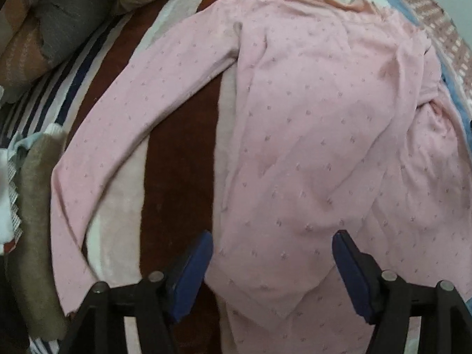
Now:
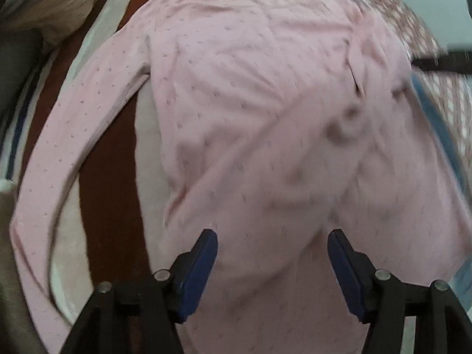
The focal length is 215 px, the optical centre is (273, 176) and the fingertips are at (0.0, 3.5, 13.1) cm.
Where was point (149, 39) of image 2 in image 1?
[241, 26]
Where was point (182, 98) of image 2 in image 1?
[259, 88]
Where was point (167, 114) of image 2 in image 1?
[244, 100]
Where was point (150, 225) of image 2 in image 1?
[220, 196]
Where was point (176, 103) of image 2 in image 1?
[252, 92]
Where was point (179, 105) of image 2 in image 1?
[254, 94]
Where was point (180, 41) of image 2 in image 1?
[267, 34]
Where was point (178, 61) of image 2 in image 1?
[265, 53]
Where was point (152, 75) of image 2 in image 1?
[239, 60]
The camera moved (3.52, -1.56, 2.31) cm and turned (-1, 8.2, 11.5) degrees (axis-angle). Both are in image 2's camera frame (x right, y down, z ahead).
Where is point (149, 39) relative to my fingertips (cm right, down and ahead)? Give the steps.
Same point in image 1: (241, 26)
Lens distortion: too large to triangulate
Estimated depth ≈ 19.7 cm
Right of the camera ≈ -15.7 cm
Down from the camera ≈ -17.4 cm
From the fingertips = (right, down, depth) - fingertips = (-15.7, -17.4, 19.7) - (0.0, 3.5, 13.1) = (-15.7, -20.9, 6.6) cm
Between the fingers? no
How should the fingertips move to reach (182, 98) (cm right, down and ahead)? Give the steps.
Same point in image 1: (259, 88)
Lens distortion: too large to triangulate
Estimated depth ≈ 18.2 cm
Right of the camera ≈ -8.6 cm
Down from the camera ≈ -7.5 cm
From the fingertips = (right, down, depth) - fingertips = (-8.6, -7.5, 18.2) - (0.0, 3.5, 13.1) = (-8.6, -11.0, 5.1) cm
Between the fingers? no
